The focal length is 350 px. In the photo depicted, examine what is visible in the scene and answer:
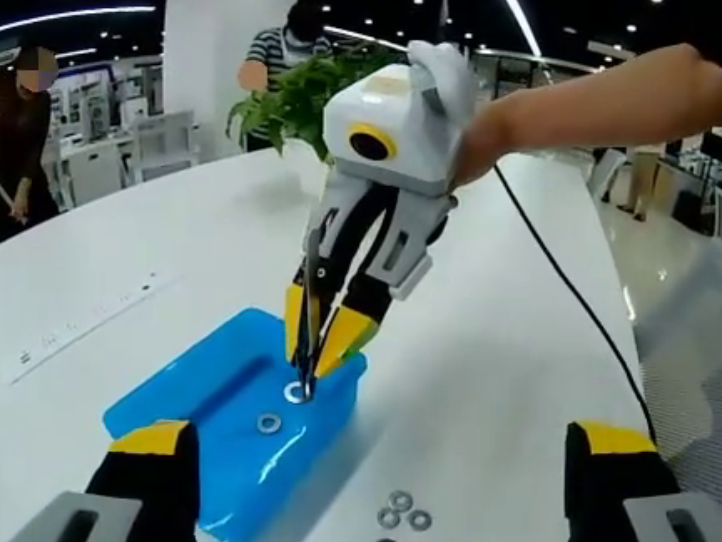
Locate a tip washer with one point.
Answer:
[294,393]

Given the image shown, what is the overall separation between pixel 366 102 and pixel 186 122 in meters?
2.908

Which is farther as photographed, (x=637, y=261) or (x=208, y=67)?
(x=208, y=67)

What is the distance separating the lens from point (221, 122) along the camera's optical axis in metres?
2.849

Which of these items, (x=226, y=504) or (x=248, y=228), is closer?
(x=226, y=504)

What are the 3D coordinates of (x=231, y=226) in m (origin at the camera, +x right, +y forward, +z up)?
(-0.232, 0.599, 0.079)

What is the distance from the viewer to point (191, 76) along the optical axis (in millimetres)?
2720

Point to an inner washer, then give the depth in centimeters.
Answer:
(271, 425), 25.0 centimeters

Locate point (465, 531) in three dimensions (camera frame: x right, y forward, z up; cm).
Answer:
(6.5, 17.6, -16.9)

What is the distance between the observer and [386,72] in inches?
6.86

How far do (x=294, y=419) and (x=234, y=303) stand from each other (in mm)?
185

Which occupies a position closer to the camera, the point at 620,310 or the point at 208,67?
the point at 620,310

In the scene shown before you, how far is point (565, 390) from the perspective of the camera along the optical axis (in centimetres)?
28.2

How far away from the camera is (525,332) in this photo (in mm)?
364

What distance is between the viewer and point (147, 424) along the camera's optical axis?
8.28 inches

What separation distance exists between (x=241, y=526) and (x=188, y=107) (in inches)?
140.58

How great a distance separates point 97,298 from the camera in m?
0.380

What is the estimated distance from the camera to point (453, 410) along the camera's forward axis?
0.272m

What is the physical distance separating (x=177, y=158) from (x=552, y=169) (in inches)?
101.03
